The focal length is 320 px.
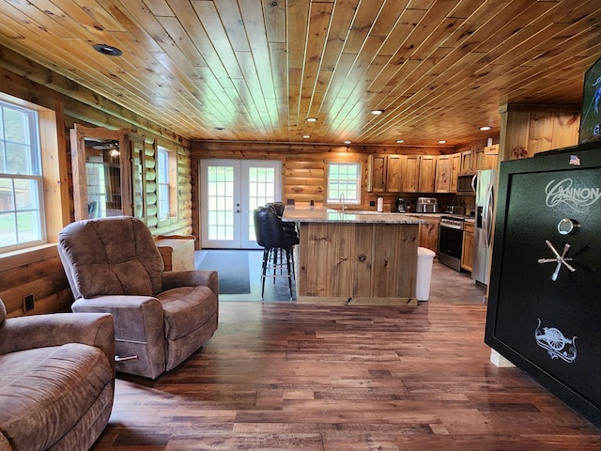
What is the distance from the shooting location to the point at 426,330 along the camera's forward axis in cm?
296

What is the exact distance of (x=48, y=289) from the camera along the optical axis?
273 centimetres

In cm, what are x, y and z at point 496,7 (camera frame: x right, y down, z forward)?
(105, -117, 169)

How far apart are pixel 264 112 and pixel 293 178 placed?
2.79m

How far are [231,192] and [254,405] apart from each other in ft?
17.6

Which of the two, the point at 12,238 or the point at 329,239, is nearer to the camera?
the point at 12,238

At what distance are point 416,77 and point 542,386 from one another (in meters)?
2.52

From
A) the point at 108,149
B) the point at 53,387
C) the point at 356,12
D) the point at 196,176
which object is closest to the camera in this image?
the point at 53,387

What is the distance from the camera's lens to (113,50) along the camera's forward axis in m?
2.29

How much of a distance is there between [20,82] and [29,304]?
1.73m

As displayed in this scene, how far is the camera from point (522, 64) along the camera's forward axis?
244 centimetres

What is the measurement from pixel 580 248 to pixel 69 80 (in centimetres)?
411

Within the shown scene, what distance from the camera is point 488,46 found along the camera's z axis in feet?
7.02

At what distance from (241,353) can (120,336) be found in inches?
34.0

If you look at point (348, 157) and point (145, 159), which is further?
point (348, 157)

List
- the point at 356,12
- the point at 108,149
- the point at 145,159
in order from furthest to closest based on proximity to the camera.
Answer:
the point at 145,159, the point at 108,149, the point at 356,12

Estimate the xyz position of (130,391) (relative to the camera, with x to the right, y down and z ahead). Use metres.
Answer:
(-1.07, 1.04, 1.99)

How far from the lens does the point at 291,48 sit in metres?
2.21

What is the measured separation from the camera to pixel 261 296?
3811 millimetres

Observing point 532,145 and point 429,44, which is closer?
point 429,44

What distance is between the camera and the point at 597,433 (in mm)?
1703

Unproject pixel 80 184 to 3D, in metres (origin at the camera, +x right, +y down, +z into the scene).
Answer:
(-2.07, -0.38, 2.97)

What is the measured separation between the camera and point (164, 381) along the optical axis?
2086mm
